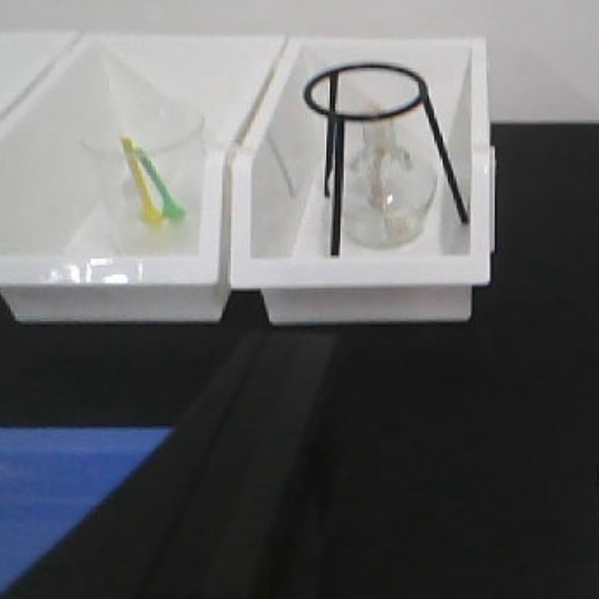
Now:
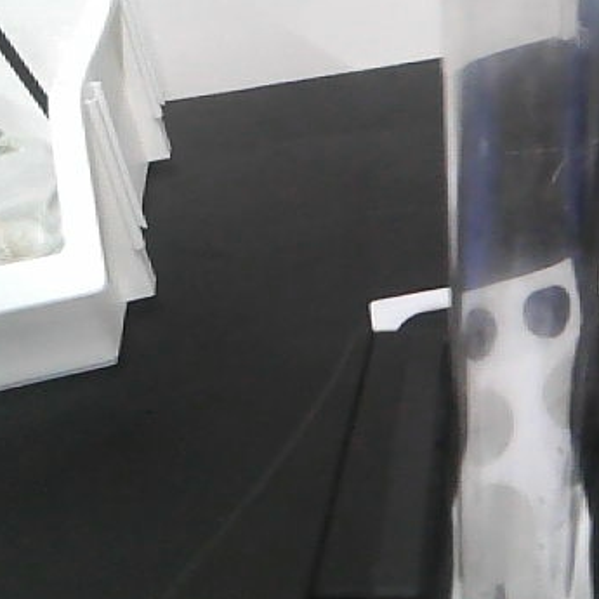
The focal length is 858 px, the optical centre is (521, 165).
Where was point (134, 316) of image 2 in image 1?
[476, 293]
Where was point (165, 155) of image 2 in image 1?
hidden
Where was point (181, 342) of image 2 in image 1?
[508, 318]
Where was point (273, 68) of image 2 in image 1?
[556, 112]
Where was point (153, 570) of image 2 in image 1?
[507, 457]
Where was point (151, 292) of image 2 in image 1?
[487, 278]
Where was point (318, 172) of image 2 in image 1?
[591, 208]
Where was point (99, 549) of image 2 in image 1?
[474, 438]
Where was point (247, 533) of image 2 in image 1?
on the gripper
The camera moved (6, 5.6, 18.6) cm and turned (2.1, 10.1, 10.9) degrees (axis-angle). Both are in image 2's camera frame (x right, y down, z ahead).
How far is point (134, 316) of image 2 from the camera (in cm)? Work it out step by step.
Match in image 1: (476, 293)
Lens distortion: small
With the camera's turn undone = (476, 293) rotated by (-2.1, -10.1, -10.9) degrees = (351, 350)
Parallax in x = 351 - 134 = 217 px
Pixels from centre = 351 - 521 = -170 px
Depth = (focal length * move right - pixels from centre * move ahead) / parallax = (858 * 6 - (-170) * 18.6) / 217 = (5148 - (-3162)) / 217 = 8310 / 217 = 38.3 cm
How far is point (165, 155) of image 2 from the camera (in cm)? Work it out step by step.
Match in image 1: hidden, so can't triangulate
Depth: about 51.5 cm
